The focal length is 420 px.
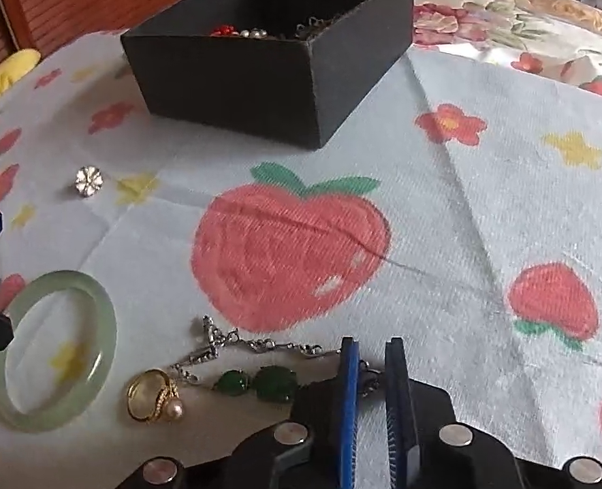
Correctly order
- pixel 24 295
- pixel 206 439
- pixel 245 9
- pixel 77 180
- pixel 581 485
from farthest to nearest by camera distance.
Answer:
pixel 245 9 > pixel 77 180 > pixel 24 295 > pixel 206 439 > pixel 581 485

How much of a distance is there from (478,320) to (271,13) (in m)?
0.26

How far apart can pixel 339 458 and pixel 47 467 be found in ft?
0.39

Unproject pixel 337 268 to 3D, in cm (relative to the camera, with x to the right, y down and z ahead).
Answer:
(1.3, 0.9, 15.1)

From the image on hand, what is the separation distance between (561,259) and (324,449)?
117 millimetres

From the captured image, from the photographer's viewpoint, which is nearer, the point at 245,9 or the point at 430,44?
the point at 245,9

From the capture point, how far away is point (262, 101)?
186mm

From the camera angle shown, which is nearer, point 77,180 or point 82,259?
point 82,259

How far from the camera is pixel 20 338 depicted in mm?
155

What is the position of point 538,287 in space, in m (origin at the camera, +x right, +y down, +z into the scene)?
(0.084, 0.015, 0.131)

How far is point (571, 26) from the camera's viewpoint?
2.690 ft

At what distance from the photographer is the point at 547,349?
0.383ft

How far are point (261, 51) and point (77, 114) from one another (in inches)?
7.32

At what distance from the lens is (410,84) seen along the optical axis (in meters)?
0.22

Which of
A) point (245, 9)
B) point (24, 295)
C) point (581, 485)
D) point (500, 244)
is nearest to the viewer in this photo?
point (581, 485)

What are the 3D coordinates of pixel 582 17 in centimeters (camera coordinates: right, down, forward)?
(74.0, -64.0, 83.2)

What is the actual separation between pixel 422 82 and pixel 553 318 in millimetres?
155

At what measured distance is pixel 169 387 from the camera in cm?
12.7

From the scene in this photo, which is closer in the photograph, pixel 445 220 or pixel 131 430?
pixel 131 430

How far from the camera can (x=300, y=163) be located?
0.19 metres

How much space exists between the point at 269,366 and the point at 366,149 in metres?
0.11

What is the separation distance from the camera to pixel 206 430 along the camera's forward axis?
12.1 centimetres

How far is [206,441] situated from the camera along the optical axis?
119 mm
